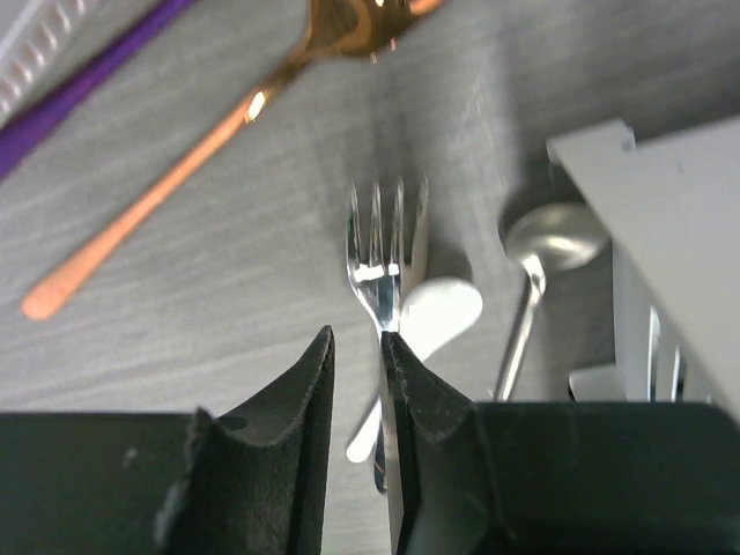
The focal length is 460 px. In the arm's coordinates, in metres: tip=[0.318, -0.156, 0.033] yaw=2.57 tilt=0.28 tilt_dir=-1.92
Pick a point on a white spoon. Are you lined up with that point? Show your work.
White spoon: pixel (445, 310)
Going straight down, the gripper lands at: (363, 311)
Offset right in the picture ≈ 0.027 m
Offset up in the picture ≈ 0.010 m
Picture right, in the arm's axes = (cos(yaw), sin(yaw)) = (cos(2.57), sin(2.57)) = (-0.841, 0.541)
Picture up, in the arm's axes = (-sin(yaw), cos(yaw)) = (-0.541, -0.841)
Move = offset right × picture right + offset up × picture up = 0.027 × (-0.841, 0.541) + 0.010 × (-0.541, -0.841) = (-0.028, 0.006) m
Goal = tip + move = (0.318, -0.156) + (-0.028, 0.006) = (0.290, -0.150) m
Length of the move = √((-0.028)² + 0.006²) = 0.029 m
Lined up (within 0.02 m)? 0.029 ≥ 0.02, so no
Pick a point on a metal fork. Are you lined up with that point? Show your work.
Metal fork: pixel (377, 275)
Going straight down, the gripper lands at: (363, 311)
Offset right in the picture ≈ 0.005 m
Offset up in the picture ≈ 0.016 m
Picture right, in the arm's axes = (cos(yaw), sin(yaw)) = (cos(2.57), sin(2.57)) = (-0.841, 0.541)
Picture up, in the arm's axes = (-sin(yaw), cos(yaw)) = (-0.541, -0.841)
Move = offset right × picture right + offset up × picture up = 0.005 × (-0.841, 0.541) + 0.016 × (-0.541, -0.841) = (-0.013, -0.011) m
Goal = tip + move = (0.318, -0.156) + (-0.013, -0.011) = (0.305, -0.167) m
Length of the move = √((-0.013)² + (-0.011)²) = 0.017 m
Lined up (within 0.02 m)? 0.017 < 0.02, so yes
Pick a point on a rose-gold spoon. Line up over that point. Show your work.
Rose-gold spoon: pixel (208, 139)
Going straight down, the gripper lands at: (363, 311)
Offset right in the picture ≈ -0.045 m
Offset up in the picture ≈ 0.058 m
Picture right, in the arm's axes = (cos(yaw), sin(yaw)) = (cos(2.57), sin(2.57)) = (-0.841, 0.541)
Picture up, in the arm's axes = (-sin(yaw), cos(yaw)) = (-0.541, -0.841)
Move = offset right × picture right + offset up × picture up = -0.045 × (-0.841, 0.541) + 0.058 × (-0.541, -0.841) = (0.006, -0.073) m
Goal = tip + move = (0.318, -0.156) + (0.006, -0.073) = (0.324, -0.229) m
Length of the move = √(0.006² + (-0.073)²) = 0.073 m
Lined up already (within 0.02 m)? 0.073 ≥ 0.02, so no
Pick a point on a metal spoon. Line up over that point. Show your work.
Metal spoon: pixel (547, 250)
Going straight down, the gripper lands at: (363, 311)
Offset right in the picture ≈ 0.056 m
Offset up in the picture ≈ 0.029 m
Picture right, in the arm's axes = (cos(yaw), sin(yaw)) = (cos(2.57), sin(2.57)) = (-0.841, 0.541)
Picture up, in the arm's axes = (-sin(yaw), cos(yaw)) = (-0.541, -0.841)
Move = offset right × picture right + offset up × picture up = 0.056 × (-0.841, 0.541) + 0.029 × (-0.541, -0.841) = (-0.063, 0.006) m
Goal = tip + move = (0.318, -0.156) + (-0.063, 0.006) = (0.255, -0.150) m
Length of the move = √((-0.063)² + 0.006²) = 0.063 m
Lined up already (within 0.02 m)? 0.063 ≥ 0.02, so no
